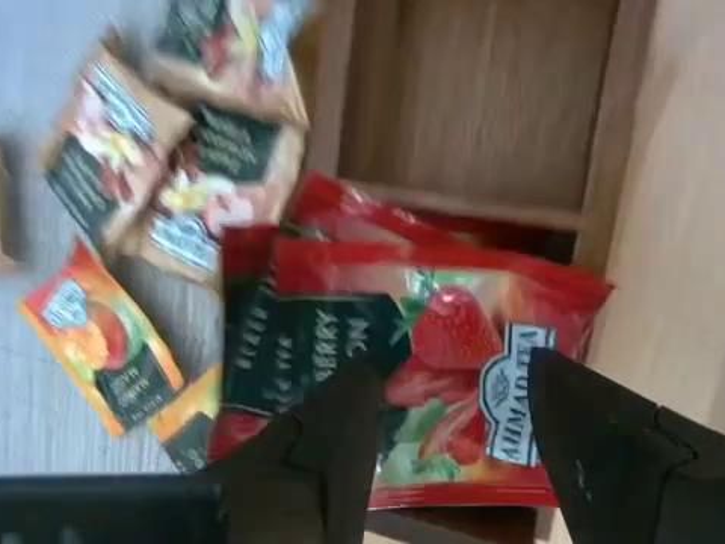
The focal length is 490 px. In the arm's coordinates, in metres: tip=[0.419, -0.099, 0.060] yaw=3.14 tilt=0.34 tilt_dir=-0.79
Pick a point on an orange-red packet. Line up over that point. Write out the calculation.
Orange-red packet: at (86, 318)
Spot straight below the gripper: (477, 312)
Error right in the image ≈ -0.169 m
Error up in the image ≈ -0.009 m
Image right, in the arm's axes = (cos(yaw), sin(yaw)) = (cos(3.14), sin(3.14)) = (-1.000, 0.002)
Image up, in the arm's axes = (-sin(yaw), cos(yaw)) = (-0.002, -1.000)
Move = error right * image right + error up * image up = -0.169 * (-1.000, 0.002) + (-0.009) * (-0.002, -1.000) = (0.169, 0.009) m
New position = tip + move = (0.419, -0.099) + (0.169, 0.009) = (0.588, -0.090) m
Distance to move = sqrt(0.169^2 + 0.009^2) = 0.169 m
Lined up before the move (within 0.02 m)? 0.169 >= 0.02, so no
